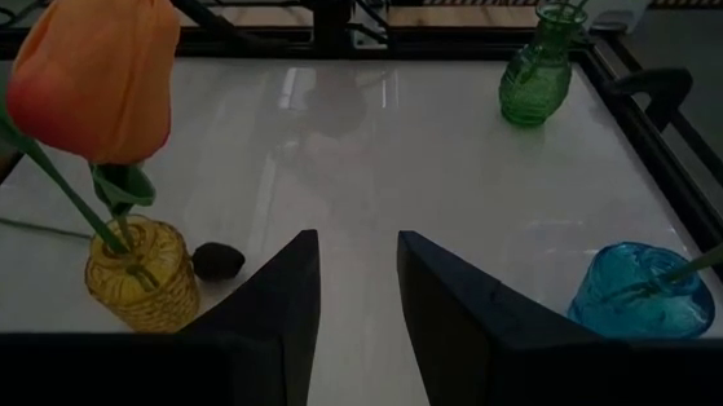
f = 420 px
Suppose a bug flipped the camera feed horizontally. Would the blue vase at (x=626, y=304) then show up to the left or right of the yellow vase at (x=141, y=282)? -> left
If this photo is mirrored horizontally, which side of the yellow vase at (x=141, y=282) will the blue vase at (x=626, y=304) be on, right or left? -> left
